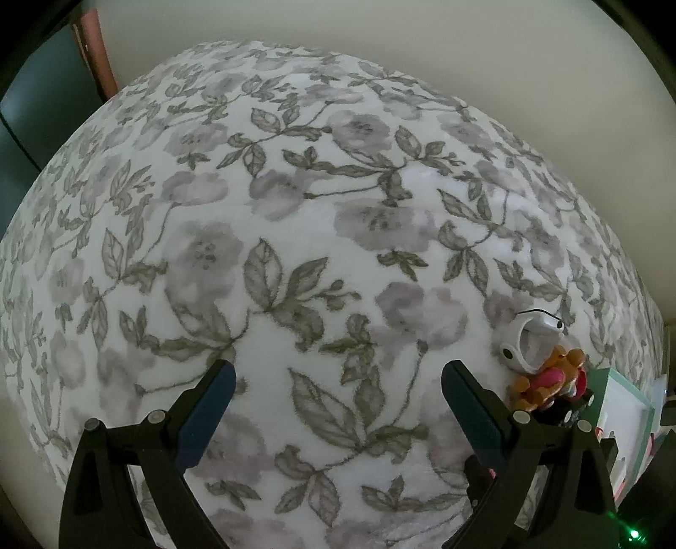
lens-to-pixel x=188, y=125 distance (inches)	8.2
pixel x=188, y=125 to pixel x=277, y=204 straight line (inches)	6.8
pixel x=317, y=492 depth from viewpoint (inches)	4.9
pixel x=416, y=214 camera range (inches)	7.0
